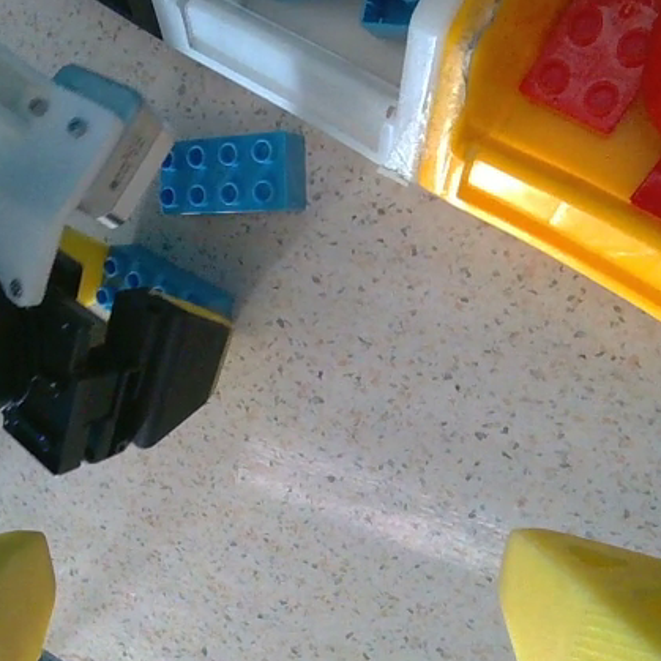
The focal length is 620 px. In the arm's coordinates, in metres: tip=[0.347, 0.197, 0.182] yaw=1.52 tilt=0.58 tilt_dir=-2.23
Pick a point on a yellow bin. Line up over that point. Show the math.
Yellow bin: at (579, 207)
Going straight down, the gripper lands at: (480, 365)
Error right in the picture ≈ 0.033 m
Error up in the picture ≈ 0.058 m
Picture right, in the arm's axes = (cos(yaw), sin(yaw)) = (cos(1.52), sin(1.52)) = (0.051, 0.999)
Picture up, in the arm's axes = (-sin(yaw), cos(yaw)) = (-0.999, 0.051)
Move = error right × picture right + error up × picture up = 0.033 × (0.051, 0.999) + 0.058 × (-0.999, 0.051) = (-0.056, 0.036) m
Target = tip + move = (0.347, 0.197) + (-0.056, 0.036) = (0.291, 0.233) m
Length of the move = √((-0.056)² + 0.036²) = 0.067 m
Lined up before moving (within 0.02 m)? 0.067 ≥ 0.02, so no
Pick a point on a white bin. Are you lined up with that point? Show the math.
White bin: at (295, 49)
Going straight down, the gripper lands at: (480, 365)
Error right in the picture ≈ -0.058 m
Error up in the picture ≈ 0.115 m
Picture right, in the arm's axes = (cos(yaw), sin(yaw)) = (cos(1.52), sin(1.52)) = (0.051, 0.999)
Picture up, in the arm's axes = (-sin(yaw), cos(yaw)) = (-0.999, 0.051)
Move = error right × picture right + error up × picture up = -0.058 × (0.051, 0.999) + 0.115 × (-0.999, 0.051) = (-0.118, -0.052) m
Target = tip + move = (0.347, 0.197) + (-0.118, -0.052) = (0.229, 0.145) m
Length of the move = √((-0.118)² + (-0.052)²) = 0.129 m
Lined up (within 0.02 m)? 0.129 ≥ 0.02, so no
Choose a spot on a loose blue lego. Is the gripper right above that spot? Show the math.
Loose blue lego: at (234, 172)
Going straight down, the gripper lands at: (480, 365)
Error right in the picture ≈ -0.098 m
Error up in the picture ≈ 0.078 m
Picture right, in the arm's axes = (cos(yaw), sin(yaw)) = (cos(1.52), sin(1.52)) = (0.051, 0.999)
Picture up, in the arm's axes = (-sin(yaw), cos(yaw)) = (-0.999, 0.051)
Move = error right × picture right + error up × picture up = -0.098 × (0.051, 0.999) + 0.078 × (-0.999, 0.051) = (-0.083, -0.094) m
Target = tip + move = (0.347, 0.197) + (-0.083, -0.094) = (0.264, 0.103) m
Length of the move = √((-0.083)² + (-0.094)²) = 0.125 m
Lined up (within 0.02 m)? 0.125 ≥ 0.02, so no
